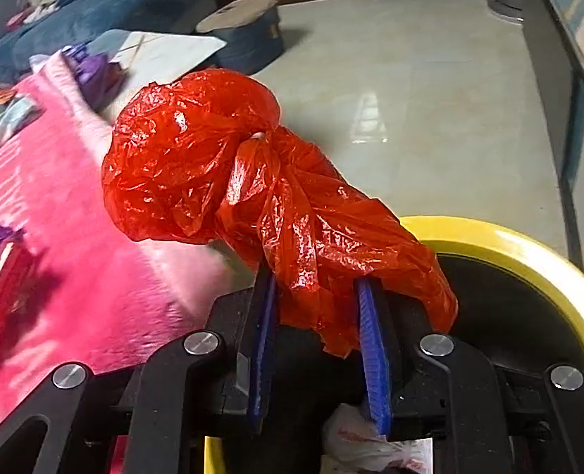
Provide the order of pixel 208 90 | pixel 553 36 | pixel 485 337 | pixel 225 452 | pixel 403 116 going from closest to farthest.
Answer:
pixel 208 90, pixel 225 452, pixel 485 337, pixel 553 36, pixel 403 116

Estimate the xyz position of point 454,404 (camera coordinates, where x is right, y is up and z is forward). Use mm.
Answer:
(27, -30, 67)

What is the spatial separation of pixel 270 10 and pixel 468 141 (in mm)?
986

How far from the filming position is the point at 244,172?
118mm

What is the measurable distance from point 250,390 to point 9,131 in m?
0.645

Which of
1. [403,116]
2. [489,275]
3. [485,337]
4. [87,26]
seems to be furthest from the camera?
[87,26]

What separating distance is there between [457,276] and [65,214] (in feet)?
1.095

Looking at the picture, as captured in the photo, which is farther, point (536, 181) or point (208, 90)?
point (536, 181)

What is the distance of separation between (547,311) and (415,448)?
212 millimetres

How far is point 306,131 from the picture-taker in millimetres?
1300

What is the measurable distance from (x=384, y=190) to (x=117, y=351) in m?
0.888

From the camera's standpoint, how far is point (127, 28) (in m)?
1.565

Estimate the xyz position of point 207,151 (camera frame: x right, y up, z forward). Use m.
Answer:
(-0.024, 0.024, 0.120)

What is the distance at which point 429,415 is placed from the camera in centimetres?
6.9

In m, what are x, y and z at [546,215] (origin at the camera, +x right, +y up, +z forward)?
(0.563, 0.027, 0.846)

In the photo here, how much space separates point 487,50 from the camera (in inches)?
51.77

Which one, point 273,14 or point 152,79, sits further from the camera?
point 273,14

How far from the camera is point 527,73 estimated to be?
1174 millimetres

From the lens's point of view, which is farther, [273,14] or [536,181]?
[273,14]

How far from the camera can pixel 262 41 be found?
1582mm

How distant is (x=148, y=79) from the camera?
0.863m

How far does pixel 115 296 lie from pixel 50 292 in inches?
2.80

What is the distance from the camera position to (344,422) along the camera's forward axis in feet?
1.293
